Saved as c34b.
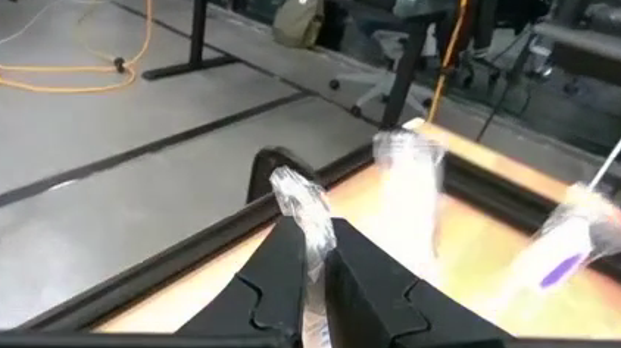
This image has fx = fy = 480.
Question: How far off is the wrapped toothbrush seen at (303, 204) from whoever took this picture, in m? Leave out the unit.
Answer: 0.11

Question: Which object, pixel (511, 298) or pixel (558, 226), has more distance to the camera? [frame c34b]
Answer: pixel (511, 298)

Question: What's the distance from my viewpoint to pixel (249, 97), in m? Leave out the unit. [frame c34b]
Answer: 2.78

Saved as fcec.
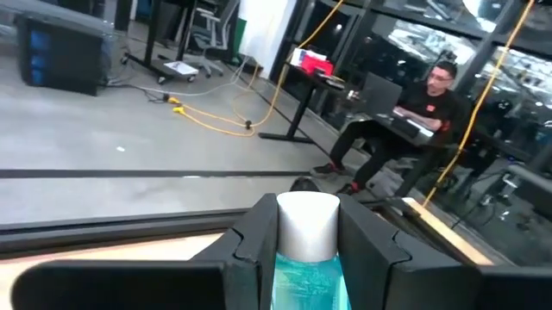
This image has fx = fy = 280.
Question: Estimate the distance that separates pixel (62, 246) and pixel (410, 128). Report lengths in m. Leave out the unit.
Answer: 1.91

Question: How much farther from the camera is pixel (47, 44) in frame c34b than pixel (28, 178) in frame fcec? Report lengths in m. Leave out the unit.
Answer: 1.47

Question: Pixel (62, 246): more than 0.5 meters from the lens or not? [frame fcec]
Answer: Nope.

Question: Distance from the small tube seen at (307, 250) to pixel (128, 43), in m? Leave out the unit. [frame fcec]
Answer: 4.14

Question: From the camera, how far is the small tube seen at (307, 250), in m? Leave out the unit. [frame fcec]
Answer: 0.09

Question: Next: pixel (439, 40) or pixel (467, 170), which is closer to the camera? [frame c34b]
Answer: pixel (467, 170)

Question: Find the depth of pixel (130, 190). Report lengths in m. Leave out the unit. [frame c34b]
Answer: 1.82

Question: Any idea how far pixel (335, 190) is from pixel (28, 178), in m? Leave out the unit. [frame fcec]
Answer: 2.03

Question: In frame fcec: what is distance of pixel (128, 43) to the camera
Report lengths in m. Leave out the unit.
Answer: 3.47

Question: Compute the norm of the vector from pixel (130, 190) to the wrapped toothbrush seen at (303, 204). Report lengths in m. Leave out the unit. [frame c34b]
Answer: 1.86

